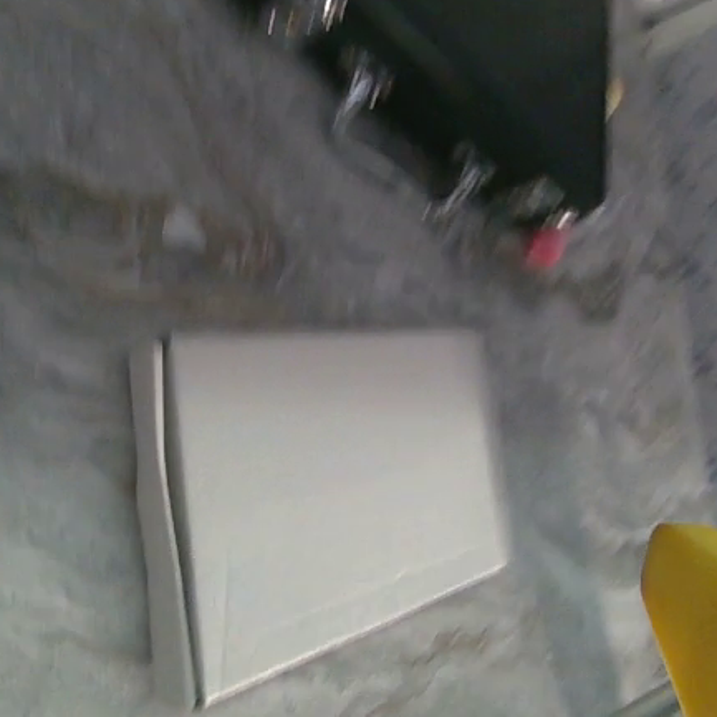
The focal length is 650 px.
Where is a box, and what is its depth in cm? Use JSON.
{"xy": [318, 489], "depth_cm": 27.4}
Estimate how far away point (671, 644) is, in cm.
8.7
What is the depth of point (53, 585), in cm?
22.9
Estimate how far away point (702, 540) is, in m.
0.081
